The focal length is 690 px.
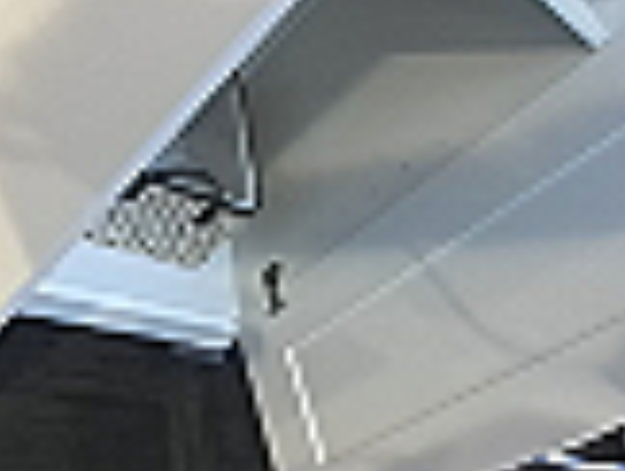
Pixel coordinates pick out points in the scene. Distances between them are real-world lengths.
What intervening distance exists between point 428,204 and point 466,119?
0.409ft

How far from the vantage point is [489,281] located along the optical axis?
88.0 cm

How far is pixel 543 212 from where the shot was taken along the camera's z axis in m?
0.843

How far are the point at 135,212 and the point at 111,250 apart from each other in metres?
0.099

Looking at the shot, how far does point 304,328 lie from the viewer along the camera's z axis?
1105mm

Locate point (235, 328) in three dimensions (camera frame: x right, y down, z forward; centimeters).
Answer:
(-13.5, 16.4, 120.9)

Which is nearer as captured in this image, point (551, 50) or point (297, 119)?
point (551, 50)

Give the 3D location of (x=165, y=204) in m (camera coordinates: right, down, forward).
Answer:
(-0.220, -0.045, 1.056)

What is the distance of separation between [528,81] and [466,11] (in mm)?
156

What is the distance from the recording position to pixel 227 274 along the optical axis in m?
1.261

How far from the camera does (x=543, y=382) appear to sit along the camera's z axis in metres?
0.805

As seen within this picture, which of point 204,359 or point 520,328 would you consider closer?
point 520,328

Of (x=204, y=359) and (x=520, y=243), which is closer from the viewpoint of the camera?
(x=520, y=243)

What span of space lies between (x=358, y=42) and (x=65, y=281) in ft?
1.912

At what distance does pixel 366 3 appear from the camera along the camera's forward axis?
1127mm

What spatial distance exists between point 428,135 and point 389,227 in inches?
5.59

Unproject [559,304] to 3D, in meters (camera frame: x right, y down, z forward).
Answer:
(0.293, 0.083, 0.810)

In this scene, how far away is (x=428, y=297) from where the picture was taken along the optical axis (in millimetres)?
946

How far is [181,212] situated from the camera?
3.530 ft

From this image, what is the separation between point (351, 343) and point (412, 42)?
1.488ft

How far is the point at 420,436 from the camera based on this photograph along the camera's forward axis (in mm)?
915
